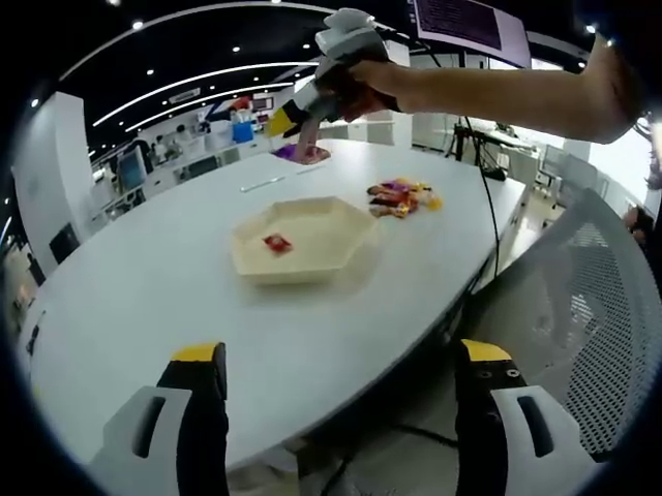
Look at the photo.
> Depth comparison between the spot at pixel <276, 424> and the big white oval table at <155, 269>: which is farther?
the big white oval table at <155, 269>
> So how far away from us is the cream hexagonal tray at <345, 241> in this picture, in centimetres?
~31.7 cm
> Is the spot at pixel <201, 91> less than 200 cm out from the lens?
no
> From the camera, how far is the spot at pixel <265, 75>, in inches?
~190.7 in
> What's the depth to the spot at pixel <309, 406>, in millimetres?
~141 mm
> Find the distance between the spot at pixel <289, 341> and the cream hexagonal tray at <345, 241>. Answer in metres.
~0.169 m
